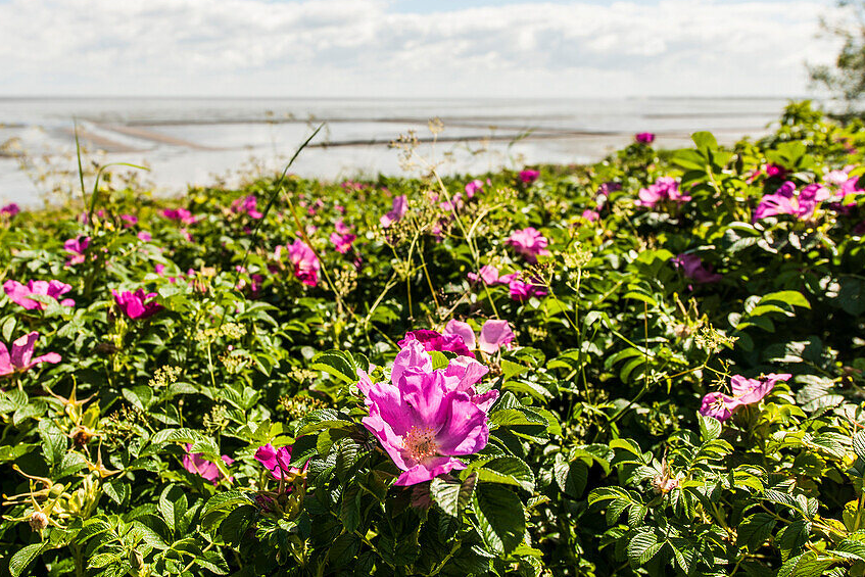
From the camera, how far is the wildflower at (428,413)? Looks like 38.9 cm.
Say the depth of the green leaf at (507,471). 38.7 cm or so.
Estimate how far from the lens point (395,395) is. That's 39.2 cm.
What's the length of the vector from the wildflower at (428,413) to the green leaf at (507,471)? That's roughly 5.4 cm.
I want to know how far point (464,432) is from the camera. Point (464,432) sits about 37.7 cm away.
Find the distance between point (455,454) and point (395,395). About 4.7 cm.
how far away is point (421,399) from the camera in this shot About 39.2 cm from the camera.
